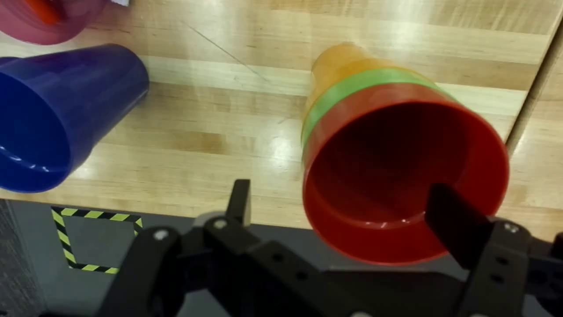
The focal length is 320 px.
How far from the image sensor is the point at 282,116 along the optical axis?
34.1 centimetres

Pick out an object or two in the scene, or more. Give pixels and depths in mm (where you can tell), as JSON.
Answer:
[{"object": "dark blue cup", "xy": [97, 83], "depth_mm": 245}, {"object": "orange cup", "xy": [338, 62]}, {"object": "red cup", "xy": [396, 176]}]

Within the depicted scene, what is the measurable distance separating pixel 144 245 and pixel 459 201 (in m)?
0.123

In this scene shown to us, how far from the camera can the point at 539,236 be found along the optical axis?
1.295ft

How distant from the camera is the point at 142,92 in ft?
1.062

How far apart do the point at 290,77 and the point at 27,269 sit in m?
2.160

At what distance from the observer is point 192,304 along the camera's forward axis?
1840 millimetres

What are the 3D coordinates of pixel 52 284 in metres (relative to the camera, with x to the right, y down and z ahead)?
(-1.306, 0.716, 1.838)

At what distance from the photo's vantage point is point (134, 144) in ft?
1.202

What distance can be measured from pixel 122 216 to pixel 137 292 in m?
1.699

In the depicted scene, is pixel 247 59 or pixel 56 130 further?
pixel 247 59

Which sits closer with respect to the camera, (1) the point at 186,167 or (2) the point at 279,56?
(2) the point at 279,56

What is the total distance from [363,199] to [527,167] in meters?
0.265

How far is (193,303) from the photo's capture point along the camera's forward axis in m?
1.836

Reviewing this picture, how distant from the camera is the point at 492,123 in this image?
33.5 cm

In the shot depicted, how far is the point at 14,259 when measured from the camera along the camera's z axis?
1767mm

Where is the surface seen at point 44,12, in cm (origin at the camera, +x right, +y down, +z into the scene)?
(-21.0, -12.9, 28.5)

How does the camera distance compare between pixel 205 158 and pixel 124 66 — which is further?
pixel 205 158
